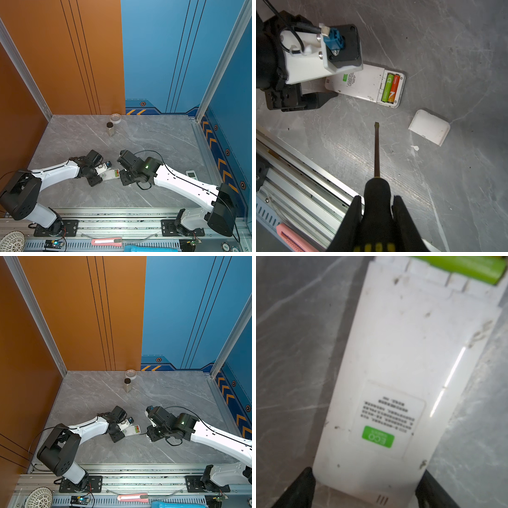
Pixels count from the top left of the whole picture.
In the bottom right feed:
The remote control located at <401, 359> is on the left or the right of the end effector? It's right for the remote control located at <401, 359>.
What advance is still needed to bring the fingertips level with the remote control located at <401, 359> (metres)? Something like 0.005 m.
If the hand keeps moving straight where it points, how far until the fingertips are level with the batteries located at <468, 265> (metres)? About 0.011 m, forward only.
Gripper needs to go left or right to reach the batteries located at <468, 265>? Confirmed: right.
